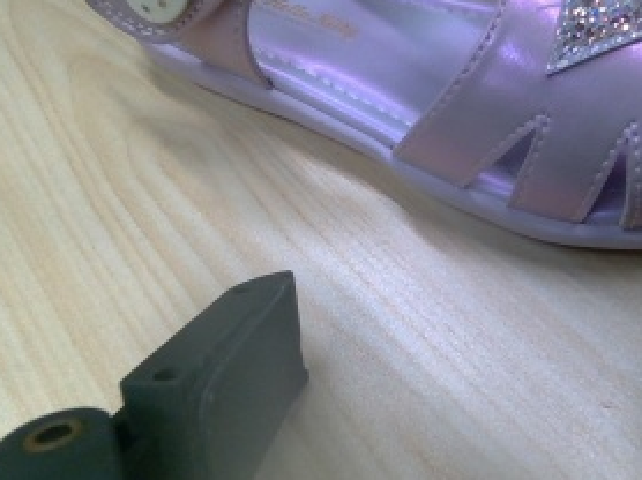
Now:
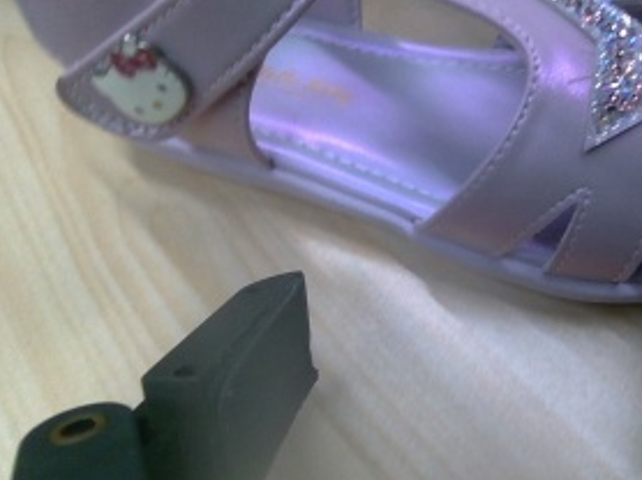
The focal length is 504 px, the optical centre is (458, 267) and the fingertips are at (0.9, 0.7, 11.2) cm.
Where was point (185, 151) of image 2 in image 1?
[195, 66]
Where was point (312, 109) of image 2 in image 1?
[317, 41]
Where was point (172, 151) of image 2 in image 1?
[183, 66]
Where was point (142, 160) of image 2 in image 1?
[160, 78]
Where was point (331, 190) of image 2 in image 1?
[321, 113]
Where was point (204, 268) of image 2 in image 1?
[212, 194]
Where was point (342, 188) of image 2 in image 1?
[331, 111]
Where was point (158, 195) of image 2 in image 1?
[173, 114]
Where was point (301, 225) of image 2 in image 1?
[298, 150]
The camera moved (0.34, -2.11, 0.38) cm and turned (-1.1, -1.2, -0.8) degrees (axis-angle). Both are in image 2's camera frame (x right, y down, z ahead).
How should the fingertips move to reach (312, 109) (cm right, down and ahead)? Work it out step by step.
Same point in image 1: (317, 41)
Lens distortion: small
Corrected for the turn = (317, 41) rotated by (1.1, 1.2, 0.8) degrees = (330, 29)
Shift in y = 29 - 109 = -80 px
Pixels from centre = 29 - 267 = -238 px
Depth = (focal length * move down - pixels from centre * move ahead) / shift = (504 * (-2.11) - (-238) * 0.38) / (-80) = (-1063.44 - (-90.44)) / (-80) = -973 / (-80) = 12.2 cm
Right of the camera = (x - centre x) * depth / focal length = (312 - 458) * 12.2 / 504 = -3.5 cm
Down from the camera = (y - centre y) * depth / focal length = (109 - 267) * 12.2 / 504 = -3.8 cm
Offset = (right, down, depth) - fingertips = (-3.5, -3.8, 12.2) - (0.9, 0.7, 11.2) = (-4.4, -4.5, 1.0) cm
If I closed now, would that point be between the fingertips? no
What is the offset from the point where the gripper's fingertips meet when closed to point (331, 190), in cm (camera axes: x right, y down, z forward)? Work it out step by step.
Same point in image 1: (321, 113)
Lens distortion: small
Corrected for the turn = (321, 113) rotated by (1.1, 1.2, 0.8) degrees = (334, 101)
Shift in y = 101 - 190 = -89 px
Pixels from centre = 101 - 267 = -166 px
Depth = (focal length * move down - pixels from centre * move ahead) / shift = (504 * (-2.11) - (-166) * 0.38) / (-89) = (-1063.44 - (-63.08)) / (-89) = -1000.36 / (-89) = 11.2 cm
Right of the camera = (x - centre x) * depth / focal length = (331 - 458) * 11.2 / 504 = -2.8 cm
Down from the camera = (y - centre y) * depth / focal length = (190 - 267) * 11.2 / 504 = -1.7 cm
Offset = (right, down, depth) - fingertips = (-2.8, -1.7, 11.2) - (0.9, 0.7, 11.2) = (-3.7, -2.4, 0.0) cm
If I closed now, would that point be between the fingertips? no
